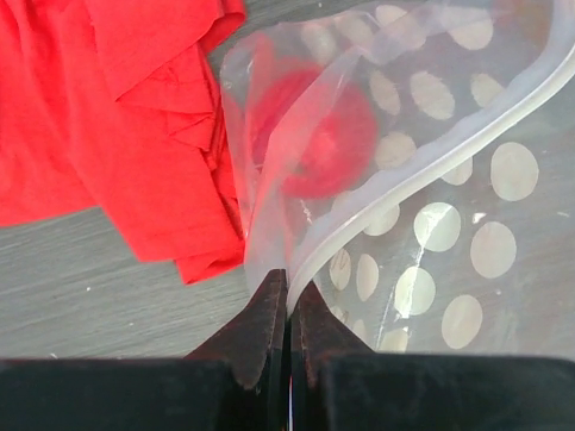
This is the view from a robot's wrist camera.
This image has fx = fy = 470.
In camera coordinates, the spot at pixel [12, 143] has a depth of 353 millimeters.
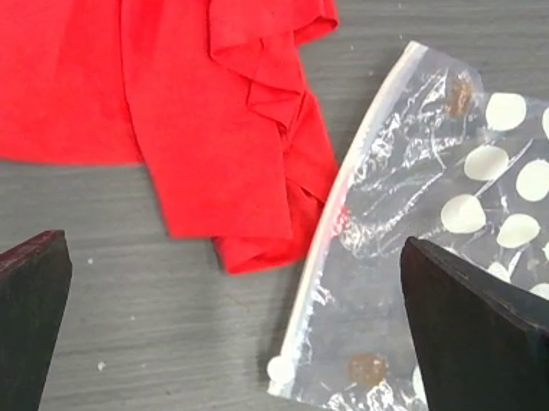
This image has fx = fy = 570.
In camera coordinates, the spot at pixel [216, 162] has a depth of 373 millimeters.
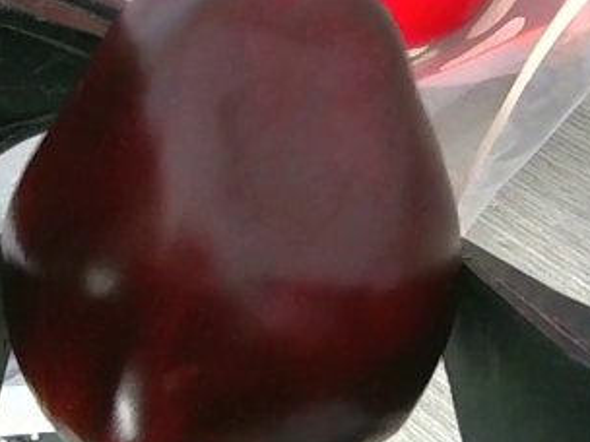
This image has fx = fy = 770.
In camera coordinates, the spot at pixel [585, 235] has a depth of 312 millimeters.
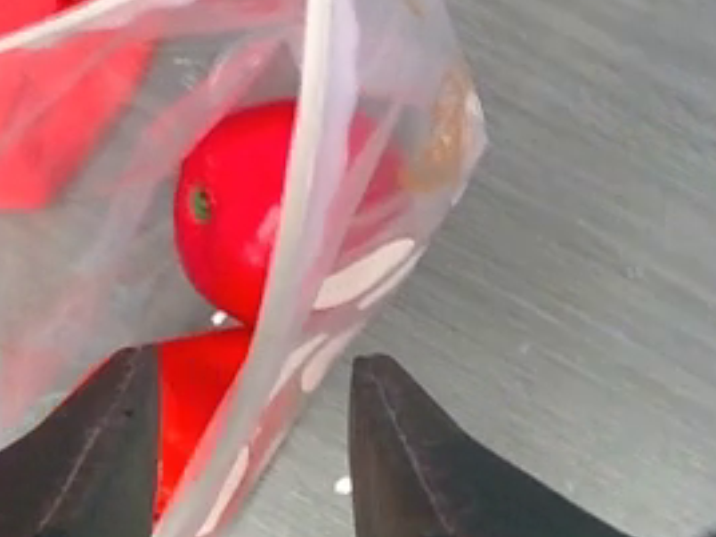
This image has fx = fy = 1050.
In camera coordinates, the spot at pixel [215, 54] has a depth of 402 millimeters.
